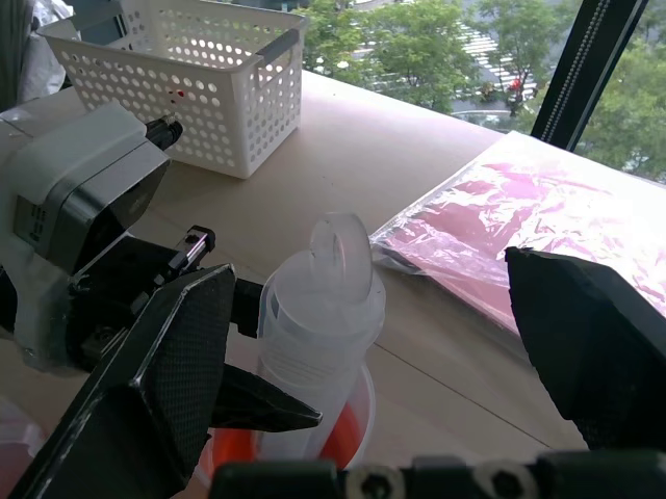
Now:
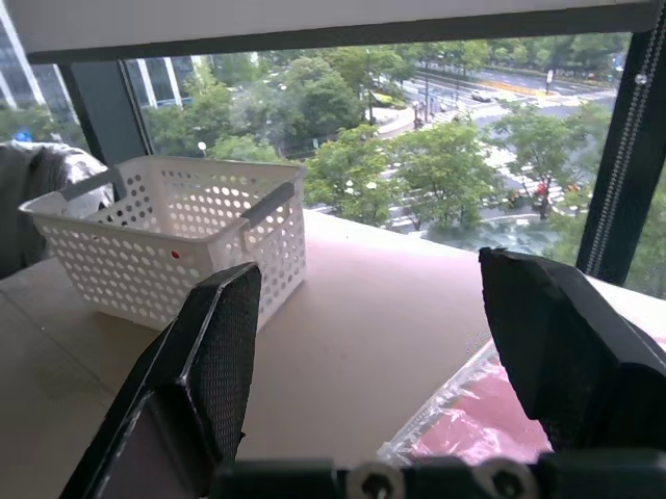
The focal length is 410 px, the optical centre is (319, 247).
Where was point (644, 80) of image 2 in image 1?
out of view
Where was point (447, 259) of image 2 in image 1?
[423, 142]
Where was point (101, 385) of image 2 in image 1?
hidden
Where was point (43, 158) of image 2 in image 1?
out of view
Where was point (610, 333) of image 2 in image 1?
on the gripper
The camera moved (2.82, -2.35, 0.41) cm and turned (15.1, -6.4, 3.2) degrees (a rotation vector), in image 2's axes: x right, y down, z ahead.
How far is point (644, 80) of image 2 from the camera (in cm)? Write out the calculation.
Match in image 1: out of view, so can't triangulate
Depth by eye ≈ 57.1 cm
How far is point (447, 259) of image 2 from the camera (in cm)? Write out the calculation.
Match in image 1: (423, 142)
Lens distortion: small
Corrected for the turn = (423, 142) rotated by (-15.1, 6.4, -3.2) degrees = (466, 244)
Disparity in x = 466 - 447 = 19 px
Pixels from centre = 466 - 319 = 147 px
Depth = (focal length × move right - pixels from centre × move ahead) / disparity = (410 × 2.82 - 147 × 0.41) / 19 = (1156.2 - 60.27) / 19 = 1095.93 / 19 = 57.7 cm
